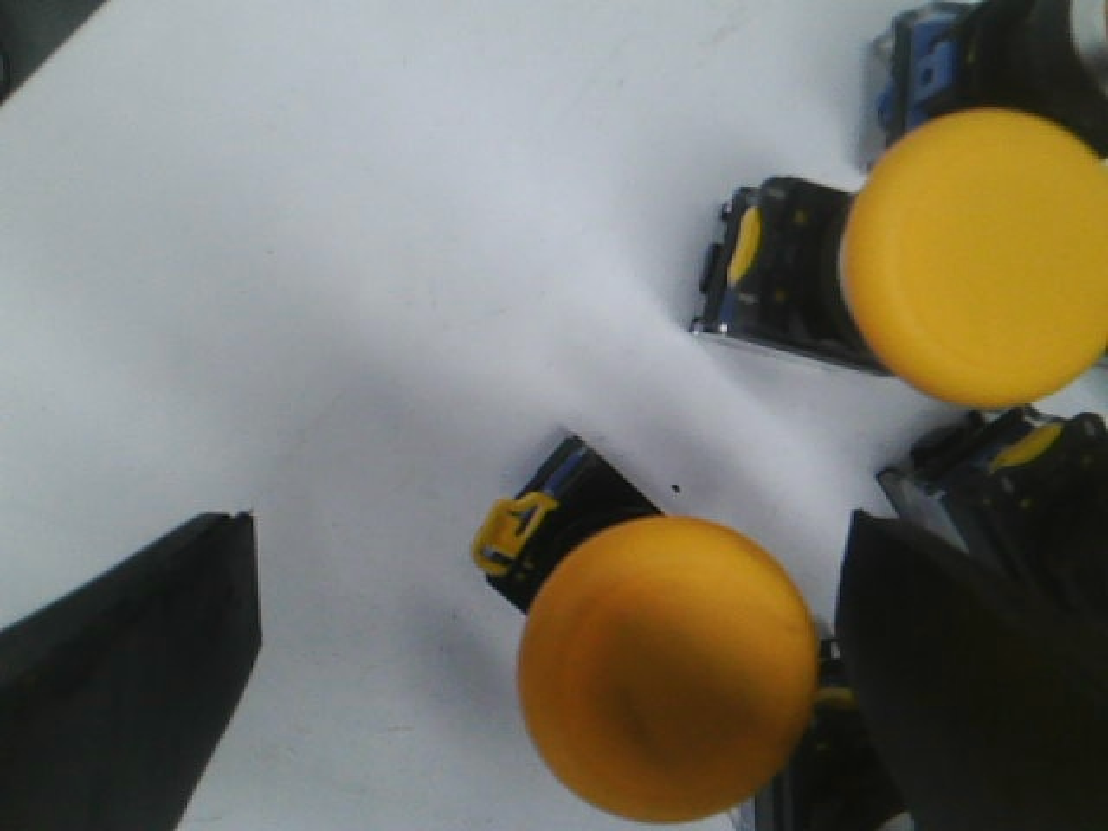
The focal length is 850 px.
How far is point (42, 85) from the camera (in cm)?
16.3
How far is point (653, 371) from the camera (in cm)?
18.2
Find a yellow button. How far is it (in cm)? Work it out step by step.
Location: (975, 241)
Endpoints: (974, 111), (974, 405)
Size in the image = 405 - 111 = 294 px
True size ≈ 3.8 cm
Distance = focal length * true size / size in the image = 850 * 3.8 / 294 = 11.0 cm
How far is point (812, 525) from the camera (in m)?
0.19
